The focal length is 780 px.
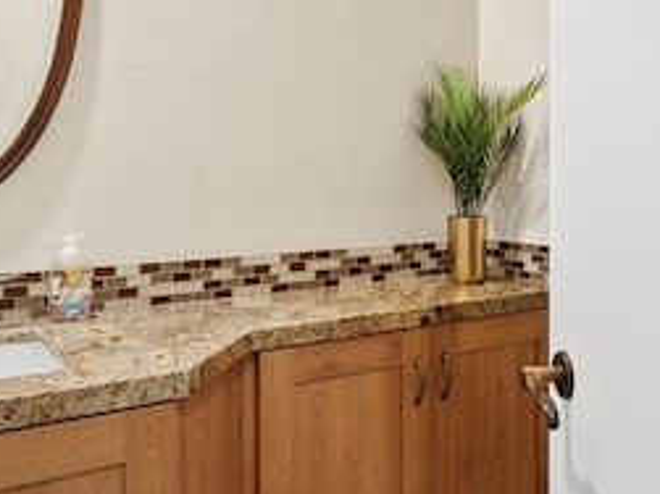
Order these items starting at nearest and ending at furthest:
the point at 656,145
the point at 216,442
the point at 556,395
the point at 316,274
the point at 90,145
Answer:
the point at 656,145, the point at 556,395, the point at 216,442, the point at 90,145, the point at 316,274

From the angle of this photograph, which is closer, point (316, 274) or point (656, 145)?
point (656, 145)

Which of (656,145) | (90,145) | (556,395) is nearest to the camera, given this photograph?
(656,145)

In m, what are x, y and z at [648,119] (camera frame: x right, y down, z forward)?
(0.35, -0.14, 0.83)

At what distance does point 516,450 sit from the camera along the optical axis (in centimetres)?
212

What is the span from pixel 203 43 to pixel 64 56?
0.37 m

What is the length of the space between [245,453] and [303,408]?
16 cm

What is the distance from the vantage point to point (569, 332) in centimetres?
99

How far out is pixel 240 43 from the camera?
82.6 inches

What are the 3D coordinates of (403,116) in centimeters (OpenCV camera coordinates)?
(23, -41, 241)

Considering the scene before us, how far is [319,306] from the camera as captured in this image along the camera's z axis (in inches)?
78.3

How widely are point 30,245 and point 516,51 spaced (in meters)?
1.53

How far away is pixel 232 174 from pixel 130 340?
602 millimetres

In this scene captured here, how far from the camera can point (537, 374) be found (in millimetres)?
1005

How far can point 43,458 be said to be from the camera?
1.33 m

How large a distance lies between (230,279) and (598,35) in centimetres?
139

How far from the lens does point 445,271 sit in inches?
99.3

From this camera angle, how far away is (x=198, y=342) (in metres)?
1.64

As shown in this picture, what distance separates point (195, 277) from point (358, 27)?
89cm

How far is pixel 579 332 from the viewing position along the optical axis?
3.17 ft

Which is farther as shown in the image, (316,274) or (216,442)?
(316,274)

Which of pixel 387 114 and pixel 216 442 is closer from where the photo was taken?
pixel 216 442

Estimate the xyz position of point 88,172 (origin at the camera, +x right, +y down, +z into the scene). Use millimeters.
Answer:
(-585, -188, 1920)
